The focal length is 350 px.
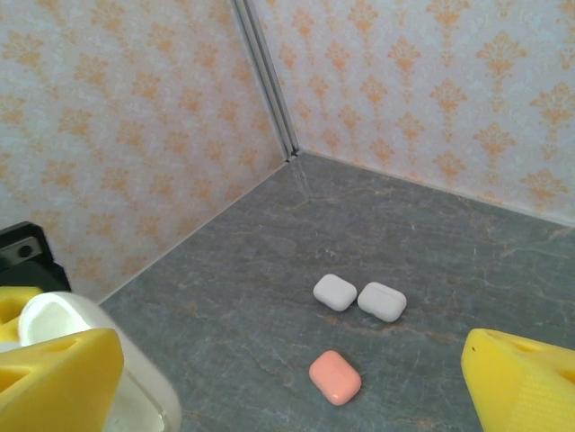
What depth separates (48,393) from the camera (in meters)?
0.067

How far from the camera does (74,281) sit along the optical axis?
27.53 inches

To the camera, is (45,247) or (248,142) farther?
(248,142)

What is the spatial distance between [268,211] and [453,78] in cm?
40.4

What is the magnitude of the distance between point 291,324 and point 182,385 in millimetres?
167

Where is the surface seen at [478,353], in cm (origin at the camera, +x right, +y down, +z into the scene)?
(4.7, 3.5, 8.6)

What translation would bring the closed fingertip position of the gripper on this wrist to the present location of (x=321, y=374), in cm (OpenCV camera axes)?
(3.5, 15.2, 31.3)

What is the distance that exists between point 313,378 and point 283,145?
2.081ft

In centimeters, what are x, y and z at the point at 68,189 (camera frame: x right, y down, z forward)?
(-40.9, -4.3, 64.1)

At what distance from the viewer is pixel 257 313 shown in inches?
20.81

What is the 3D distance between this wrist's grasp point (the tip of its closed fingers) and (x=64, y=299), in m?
0.069

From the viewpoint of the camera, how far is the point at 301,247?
0.609 m

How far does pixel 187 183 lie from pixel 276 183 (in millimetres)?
200

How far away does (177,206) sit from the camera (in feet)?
2.600

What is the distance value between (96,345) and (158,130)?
700 millimetres

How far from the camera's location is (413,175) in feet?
2.235

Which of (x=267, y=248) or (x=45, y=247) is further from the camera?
(x=267, y=248)

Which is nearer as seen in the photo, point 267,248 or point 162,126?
point 267,248

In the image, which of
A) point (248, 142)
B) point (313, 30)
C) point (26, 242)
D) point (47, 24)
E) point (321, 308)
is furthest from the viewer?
point (248, 142)

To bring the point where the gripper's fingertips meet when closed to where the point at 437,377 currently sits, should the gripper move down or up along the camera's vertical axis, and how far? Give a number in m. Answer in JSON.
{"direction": "down", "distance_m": 0.146}

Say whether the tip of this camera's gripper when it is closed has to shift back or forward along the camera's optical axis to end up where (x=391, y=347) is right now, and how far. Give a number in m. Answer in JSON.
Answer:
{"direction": "forward", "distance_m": 0.334}

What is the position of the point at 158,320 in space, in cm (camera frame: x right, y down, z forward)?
(-21.9, 17.8, 57.7)

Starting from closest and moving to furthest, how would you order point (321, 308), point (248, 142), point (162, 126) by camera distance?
point (321, 308) → point (162, 126) → point (248, 142)

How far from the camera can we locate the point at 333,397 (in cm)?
38.6

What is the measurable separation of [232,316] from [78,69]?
0.490 meters

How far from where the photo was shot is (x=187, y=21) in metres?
0.685

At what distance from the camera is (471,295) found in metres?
0.447
